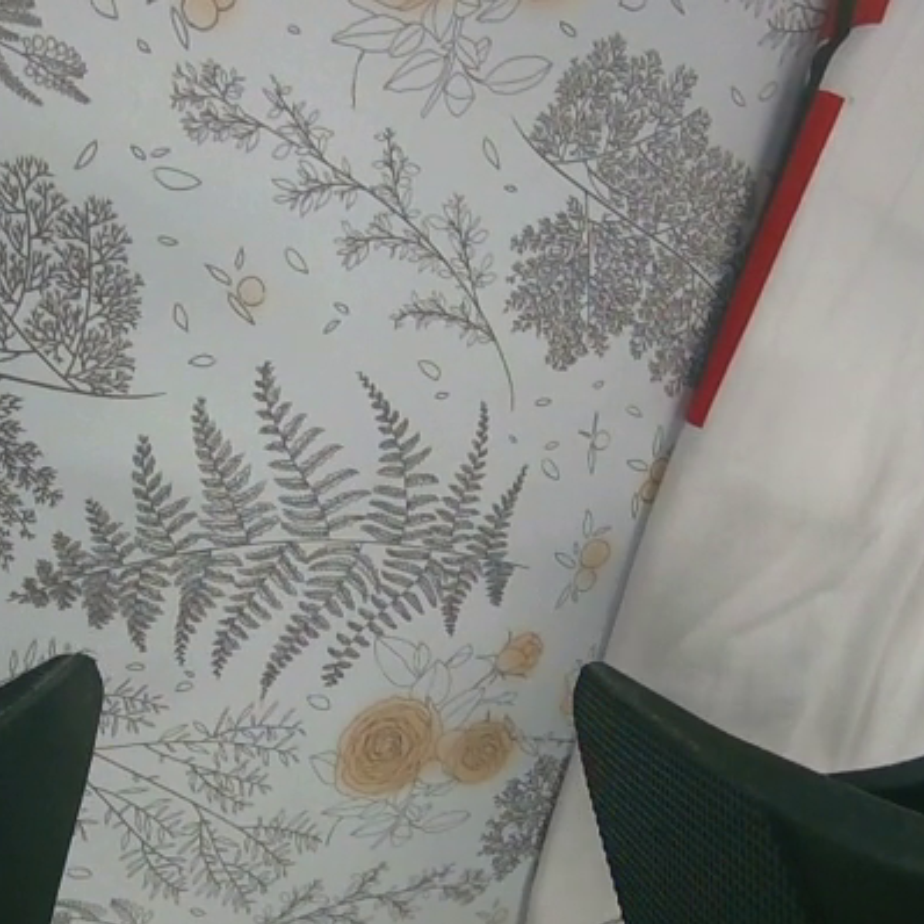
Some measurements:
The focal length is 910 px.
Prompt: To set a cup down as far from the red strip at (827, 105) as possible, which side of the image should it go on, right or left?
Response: left

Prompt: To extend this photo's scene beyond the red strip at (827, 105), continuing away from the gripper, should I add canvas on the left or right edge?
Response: right

